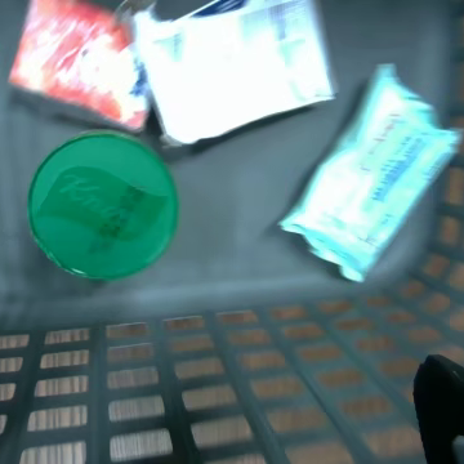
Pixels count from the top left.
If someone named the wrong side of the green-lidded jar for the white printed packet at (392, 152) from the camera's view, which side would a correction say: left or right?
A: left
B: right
B

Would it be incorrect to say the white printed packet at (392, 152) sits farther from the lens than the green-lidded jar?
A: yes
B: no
B

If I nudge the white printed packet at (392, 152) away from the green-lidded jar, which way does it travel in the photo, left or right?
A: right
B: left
A

